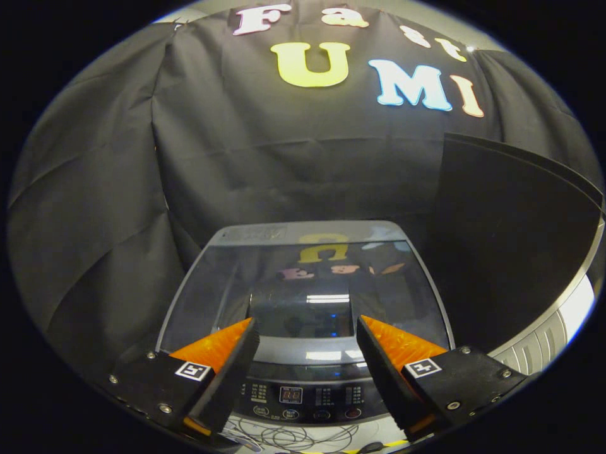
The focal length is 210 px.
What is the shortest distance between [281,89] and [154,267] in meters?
0.84

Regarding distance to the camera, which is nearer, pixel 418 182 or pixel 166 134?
pixel 166 134

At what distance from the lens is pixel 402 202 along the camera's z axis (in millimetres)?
798

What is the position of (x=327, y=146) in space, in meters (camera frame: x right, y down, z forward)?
(0.088, -0.343, 0.710)

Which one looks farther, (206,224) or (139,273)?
(206,224)

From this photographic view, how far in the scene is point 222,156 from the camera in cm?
64.7

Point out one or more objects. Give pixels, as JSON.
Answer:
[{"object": "grey top-loading washing machine", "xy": [305, 302]}, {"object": "dark control panel", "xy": [305, 397]}, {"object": "large dark flat panel", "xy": [507, 239]}]

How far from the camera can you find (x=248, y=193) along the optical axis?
2.396ft

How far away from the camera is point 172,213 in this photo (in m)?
0.66

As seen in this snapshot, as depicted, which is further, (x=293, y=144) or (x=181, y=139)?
(x=293, y=144)

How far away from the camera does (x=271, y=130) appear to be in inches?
25.89

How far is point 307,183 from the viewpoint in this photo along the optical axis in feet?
2.50

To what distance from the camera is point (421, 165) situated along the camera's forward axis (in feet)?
2.40

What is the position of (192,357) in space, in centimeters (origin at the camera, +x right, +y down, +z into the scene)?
(-6.0, 7.9, 7.7)

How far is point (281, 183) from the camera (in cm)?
74.7

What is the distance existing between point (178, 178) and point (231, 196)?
0.714ft

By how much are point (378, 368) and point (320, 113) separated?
2.657 feet

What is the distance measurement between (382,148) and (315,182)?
309 millimetres
